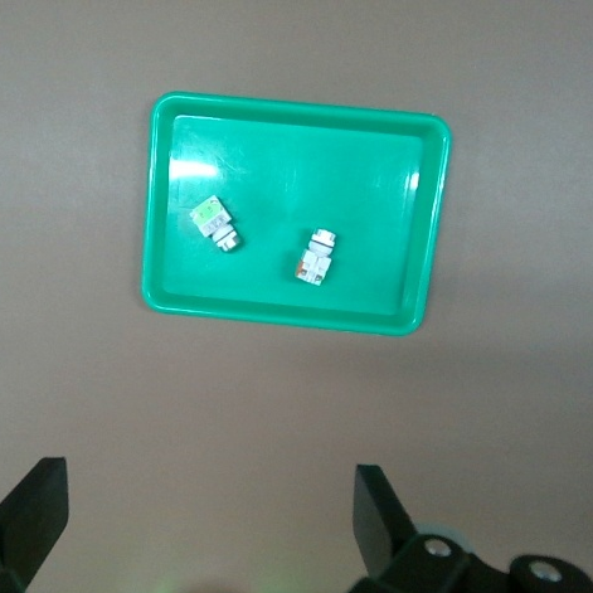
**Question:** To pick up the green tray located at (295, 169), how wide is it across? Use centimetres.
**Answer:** 33.5

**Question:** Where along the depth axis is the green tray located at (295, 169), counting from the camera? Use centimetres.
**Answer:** 57.4

